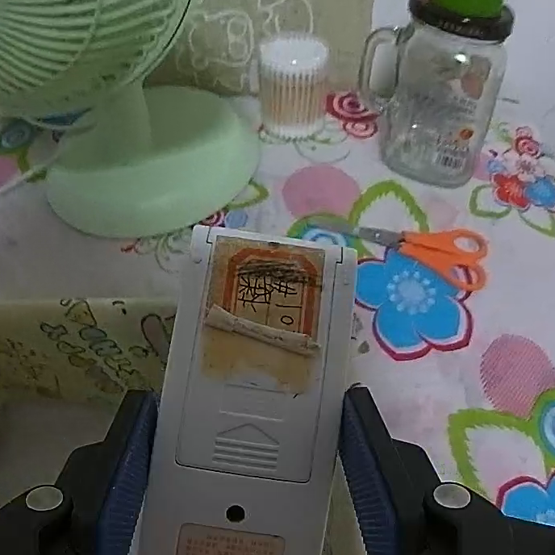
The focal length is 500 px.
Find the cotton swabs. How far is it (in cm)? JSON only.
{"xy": [294, 88], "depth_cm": 36.4}
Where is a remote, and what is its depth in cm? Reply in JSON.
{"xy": [244, 451], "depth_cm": 10.9}
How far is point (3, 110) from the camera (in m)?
0.24
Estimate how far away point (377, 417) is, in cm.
10.3
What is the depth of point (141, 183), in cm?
34.9
